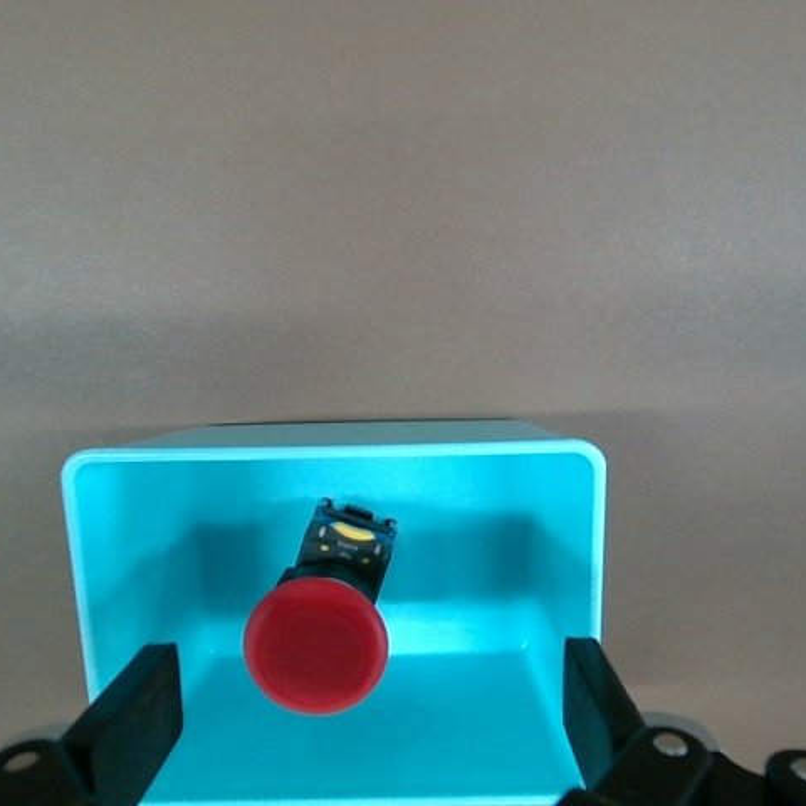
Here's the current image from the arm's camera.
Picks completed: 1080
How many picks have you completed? 1080 picks
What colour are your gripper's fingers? Black
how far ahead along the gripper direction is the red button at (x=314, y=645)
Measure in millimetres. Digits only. 5
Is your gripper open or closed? My gripper is open.
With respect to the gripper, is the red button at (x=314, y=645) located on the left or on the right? left
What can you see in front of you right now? A bright blue rectangular bin holding a push button with a round red top and a black body sits on a plain greyish-brown surface, between two black gripper fingers.
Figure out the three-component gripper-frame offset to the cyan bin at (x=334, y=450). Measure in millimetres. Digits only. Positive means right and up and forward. [-11, +50, +14]
